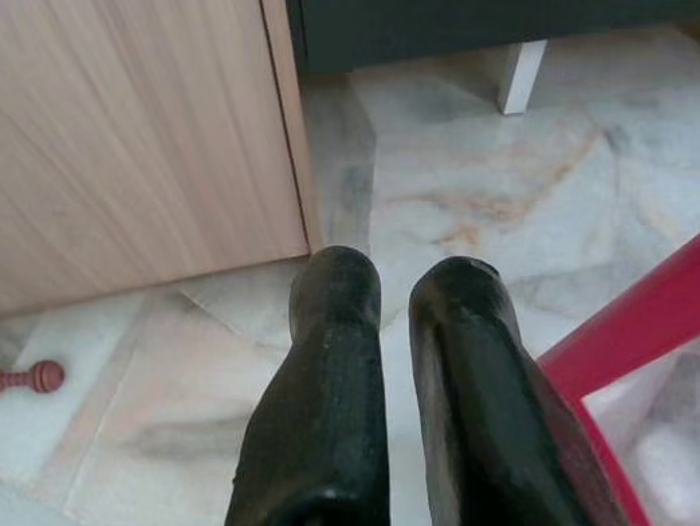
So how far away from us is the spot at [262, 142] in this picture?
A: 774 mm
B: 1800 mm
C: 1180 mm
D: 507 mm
D
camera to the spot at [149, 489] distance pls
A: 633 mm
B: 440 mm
A
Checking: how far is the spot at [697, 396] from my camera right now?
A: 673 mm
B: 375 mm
A
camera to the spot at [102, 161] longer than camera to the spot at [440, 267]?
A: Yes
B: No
A
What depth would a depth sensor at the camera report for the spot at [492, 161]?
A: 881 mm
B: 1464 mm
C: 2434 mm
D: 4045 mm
A
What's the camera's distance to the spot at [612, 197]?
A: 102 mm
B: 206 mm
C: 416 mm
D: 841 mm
D
